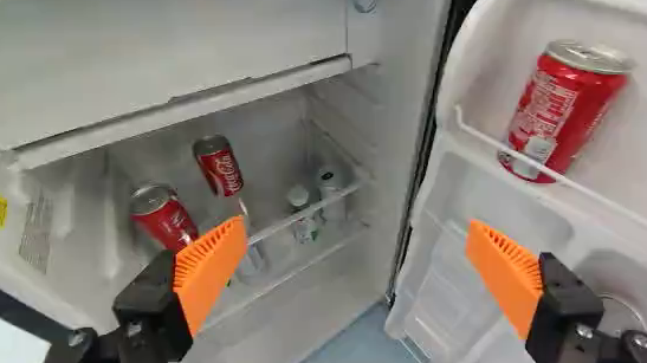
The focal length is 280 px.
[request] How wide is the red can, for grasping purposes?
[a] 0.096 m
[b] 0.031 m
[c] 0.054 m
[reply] [c] 0.054 m
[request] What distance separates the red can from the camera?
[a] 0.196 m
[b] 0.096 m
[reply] [a] 0.196 m
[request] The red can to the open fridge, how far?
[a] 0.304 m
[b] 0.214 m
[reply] [a] 0.304 m
